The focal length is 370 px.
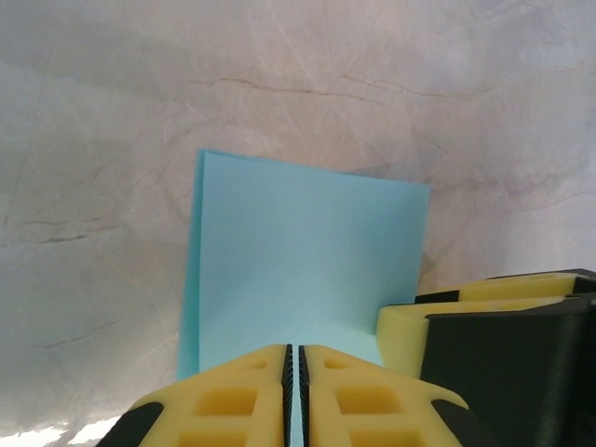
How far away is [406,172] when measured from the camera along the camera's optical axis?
15.1 centimetres

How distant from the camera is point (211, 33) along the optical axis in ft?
0.346

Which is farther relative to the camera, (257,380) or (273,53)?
(273,53)

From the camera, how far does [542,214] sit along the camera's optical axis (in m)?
0.211

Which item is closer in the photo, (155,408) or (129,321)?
(155,408)

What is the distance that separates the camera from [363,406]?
0.233ft

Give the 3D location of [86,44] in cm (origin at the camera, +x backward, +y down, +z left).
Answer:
(-9.0, -4.5, 5.2)

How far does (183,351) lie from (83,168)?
0.060 metres

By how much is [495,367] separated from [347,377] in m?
0.049

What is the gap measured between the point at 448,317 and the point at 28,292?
0.364 feet

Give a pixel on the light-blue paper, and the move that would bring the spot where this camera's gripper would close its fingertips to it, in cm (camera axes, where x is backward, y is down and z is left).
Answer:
(308, 251), offset (-3.8, -2.6, -0.5)

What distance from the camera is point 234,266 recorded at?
0.383 ft

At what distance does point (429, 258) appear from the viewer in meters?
0.164

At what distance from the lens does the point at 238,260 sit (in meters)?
0.117

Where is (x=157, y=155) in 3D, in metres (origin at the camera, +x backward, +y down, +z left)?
(-0.102, -0.019, 0.038)

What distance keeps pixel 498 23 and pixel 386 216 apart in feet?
0.368

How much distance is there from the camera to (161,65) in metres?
0.100

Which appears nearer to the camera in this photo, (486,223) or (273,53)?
(273,53)
